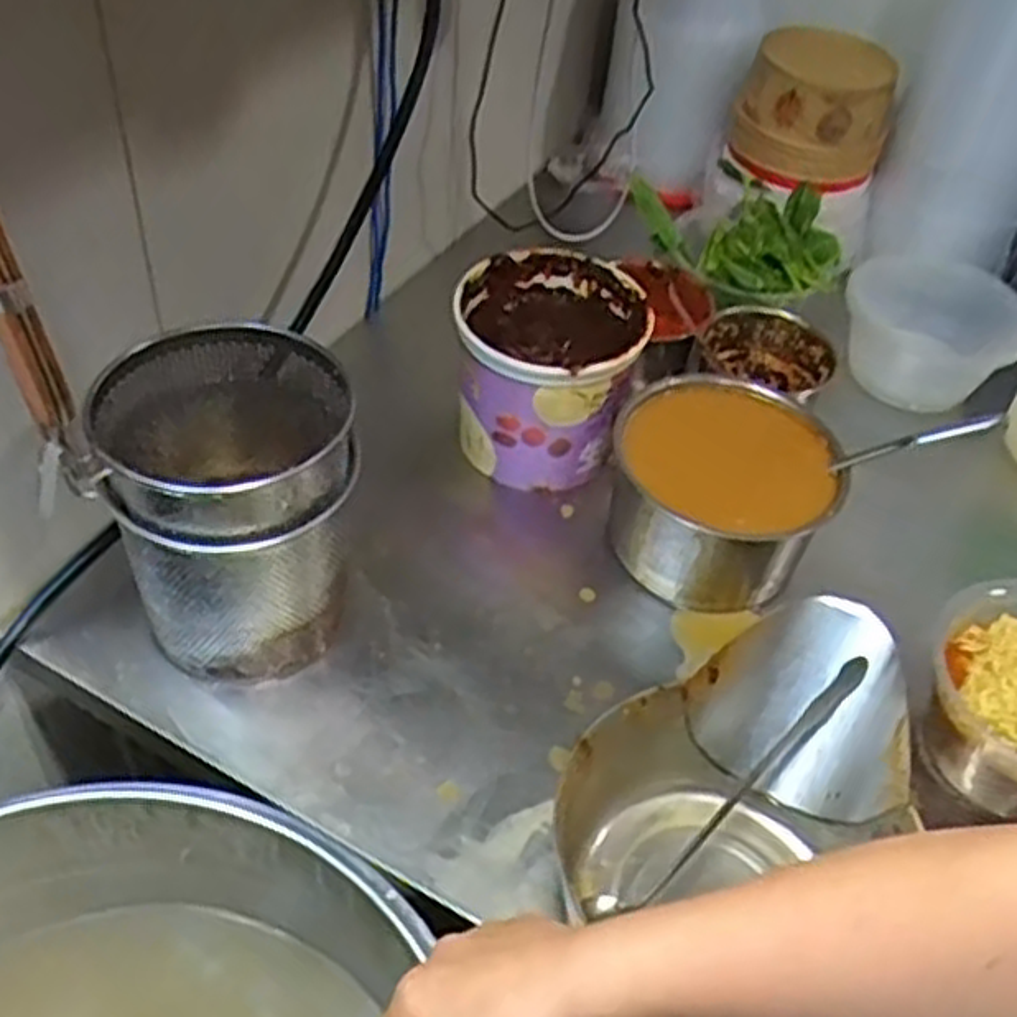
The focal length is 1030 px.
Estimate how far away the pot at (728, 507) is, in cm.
80.7
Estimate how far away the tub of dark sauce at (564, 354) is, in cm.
85.8
